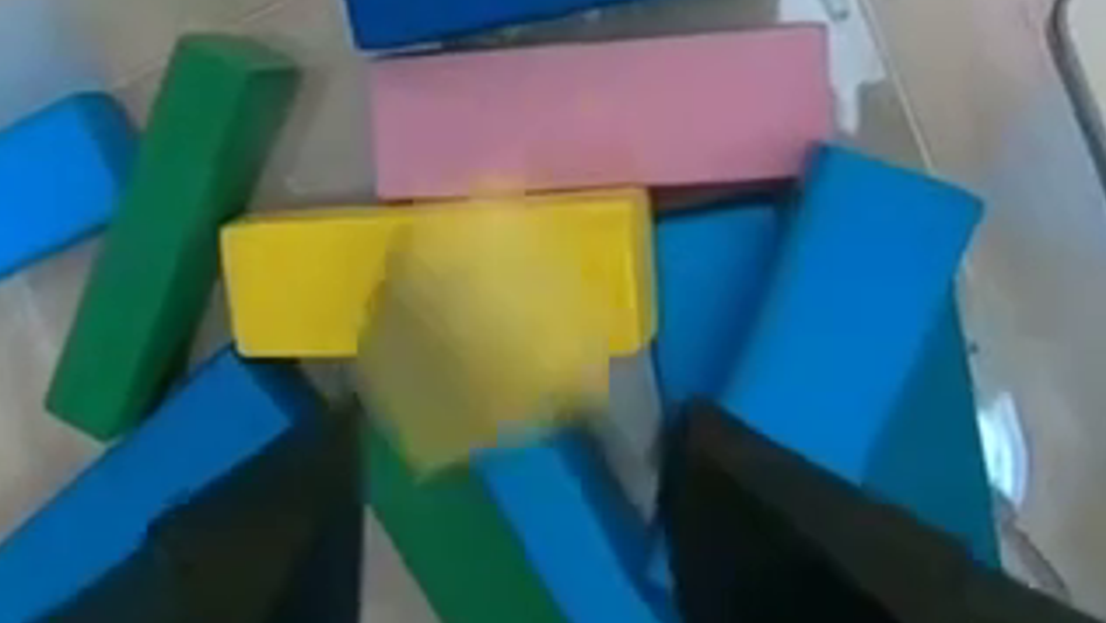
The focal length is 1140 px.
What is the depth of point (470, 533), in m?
0.198
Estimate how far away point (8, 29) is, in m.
0.226
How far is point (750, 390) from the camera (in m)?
0.174
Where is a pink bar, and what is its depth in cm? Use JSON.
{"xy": [607, 117], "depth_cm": 18.5}
